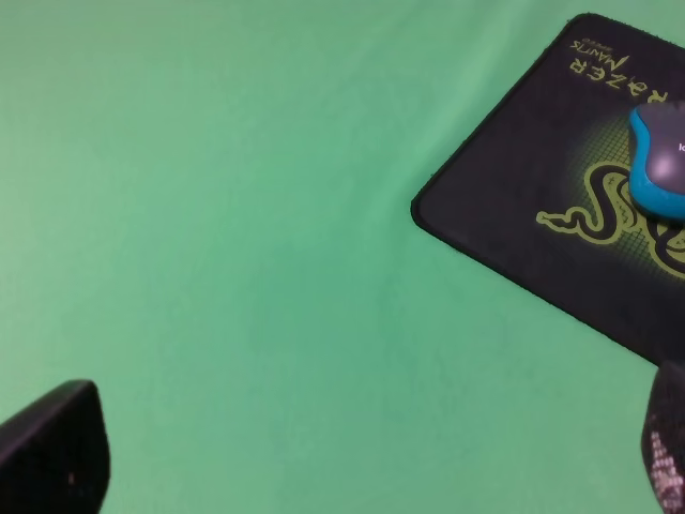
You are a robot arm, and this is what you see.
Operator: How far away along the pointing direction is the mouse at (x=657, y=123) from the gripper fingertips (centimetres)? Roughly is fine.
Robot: roughly 32 cm
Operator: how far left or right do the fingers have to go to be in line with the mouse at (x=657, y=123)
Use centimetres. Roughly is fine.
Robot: 20 cm right
